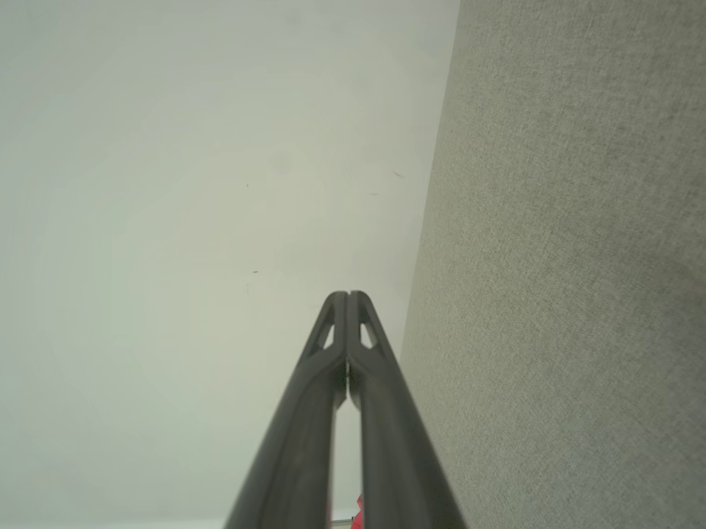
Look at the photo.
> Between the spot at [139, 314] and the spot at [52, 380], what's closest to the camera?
the spot at [139, 314]
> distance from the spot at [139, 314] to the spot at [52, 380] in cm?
30.8 centimetres
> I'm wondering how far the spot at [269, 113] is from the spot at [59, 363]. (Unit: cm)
66.5 centimetres
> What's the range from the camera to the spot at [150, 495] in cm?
80.8 centimetres
